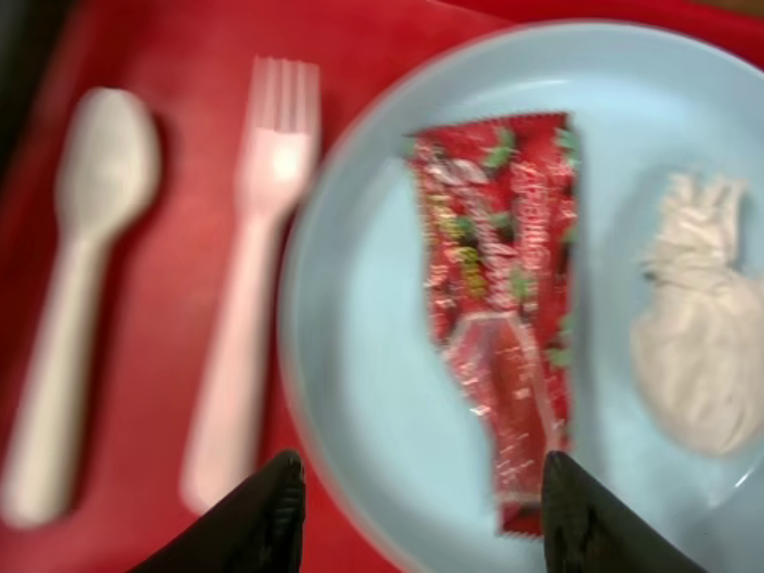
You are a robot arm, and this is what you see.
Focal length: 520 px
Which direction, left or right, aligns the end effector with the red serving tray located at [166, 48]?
Left.
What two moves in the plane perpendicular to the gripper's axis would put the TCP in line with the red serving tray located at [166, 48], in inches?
Left 3.9 inches, up 2.8 inches.
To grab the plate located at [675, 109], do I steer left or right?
Right.
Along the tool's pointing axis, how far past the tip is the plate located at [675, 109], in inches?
4.1 inches.
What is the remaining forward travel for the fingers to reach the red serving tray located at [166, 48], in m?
0.147 metres.
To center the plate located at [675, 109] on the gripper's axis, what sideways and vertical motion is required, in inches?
Right 3.2 inches, up 2.1 inches.
